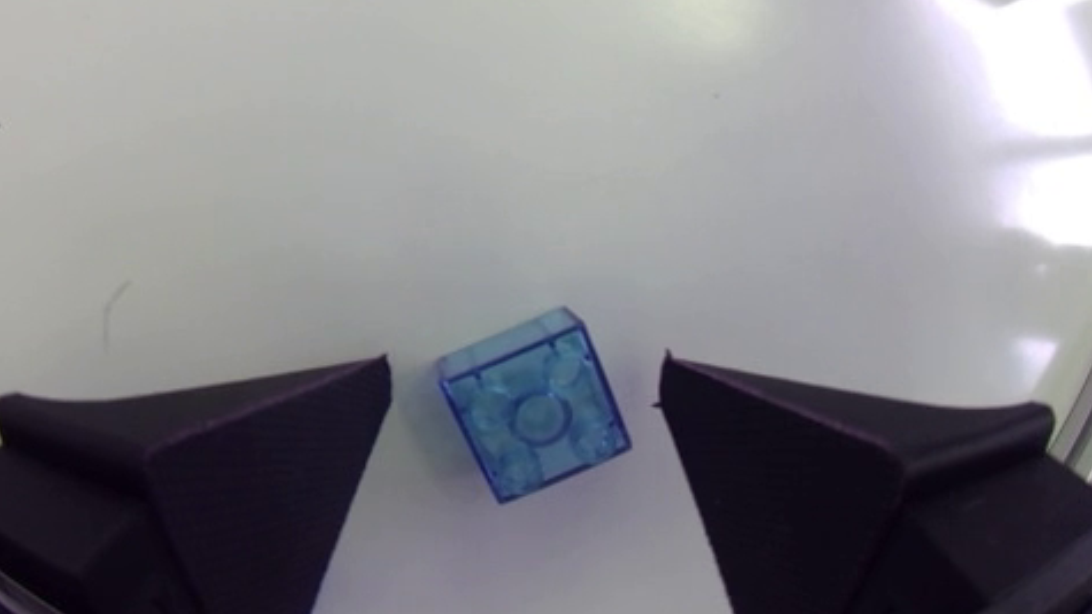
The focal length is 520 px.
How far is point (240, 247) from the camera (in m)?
0.110
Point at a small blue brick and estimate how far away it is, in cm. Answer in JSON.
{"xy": [527, 389], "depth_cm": 10.6}
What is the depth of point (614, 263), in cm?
12.0
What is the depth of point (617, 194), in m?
0.120
